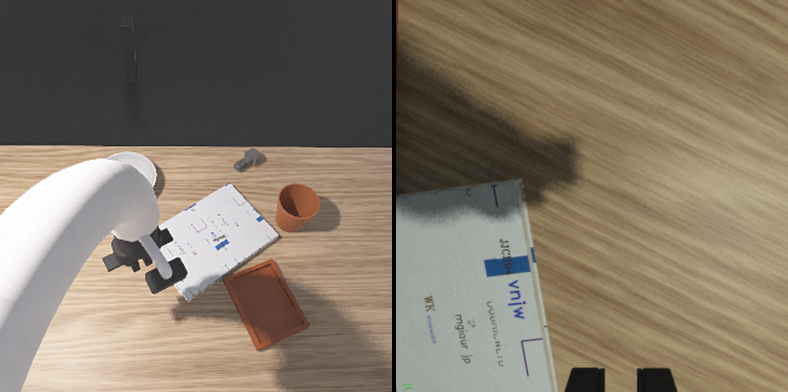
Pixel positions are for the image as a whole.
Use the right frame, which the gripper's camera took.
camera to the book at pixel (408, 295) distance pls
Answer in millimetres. about 304 millimetres
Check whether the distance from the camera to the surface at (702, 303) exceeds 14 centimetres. yes
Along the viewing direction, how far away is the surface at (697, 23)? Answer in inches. about 11.1 inches
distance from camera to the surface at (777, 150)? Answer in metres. about 0.291 metres
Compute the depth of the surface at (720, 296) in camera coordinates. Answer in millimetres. about 310 millimetres
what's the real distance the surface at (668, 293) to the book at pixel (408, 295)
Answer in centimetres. about 16.8 centimetres
